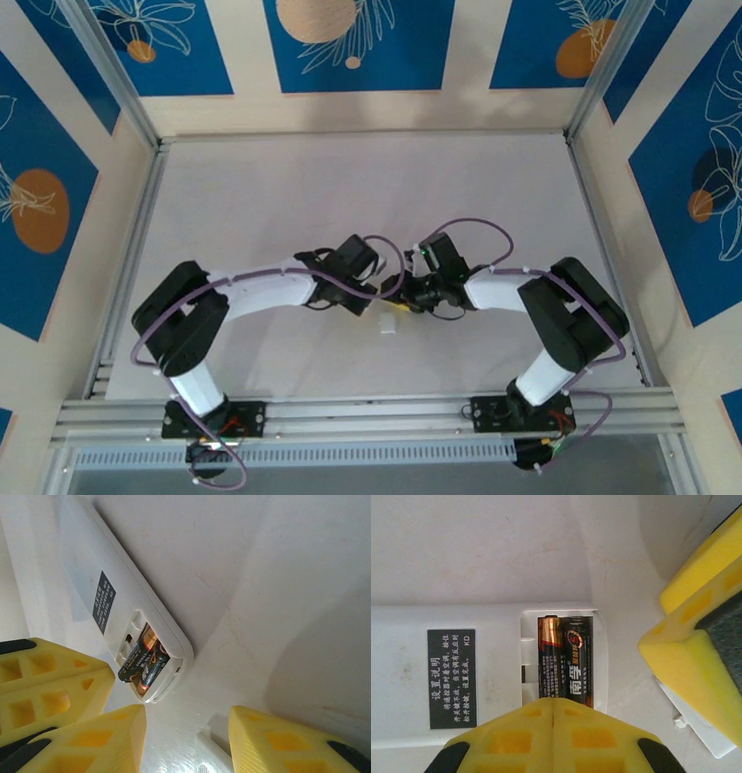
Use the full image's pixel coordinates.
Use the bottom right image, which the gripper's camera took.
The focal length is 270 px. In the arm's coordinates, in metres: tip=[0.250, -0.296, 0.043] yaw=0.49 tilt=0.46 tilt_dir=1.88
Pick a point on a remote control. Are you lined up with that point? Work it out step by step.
Remote control: at (378, 653)
Spot straight below the gripper: (551, 703)
Offset right in the image ≈ -0.063 m
Offset up in the image ≈ 0.020 m
Image right, in the arm's axes = (cos(yaw), sin(yaw)) = (cos(0.49), sin(0.49)) = (0.882, 0.471)
Image up, in the arm's axes = (-sin(yaw), cos(yaw)) = (-0.471, 0.882)
Move = offset right * image right + offset up * image up = -0.063 * (0.882, 0.471) + 0.020 * (-0.471, 0.882) = (-0.065, -0.012) m
Goal = tip + move = (0.250, -0.296) + (-0.065, -0.012) = (0.185, -0.308) m
Distance to move = sqrt((-0.065)^2 + (-0.012)^2) = 0.066 m
Lined up (within 0.02 m)? 0.066 >= 0.02, so no
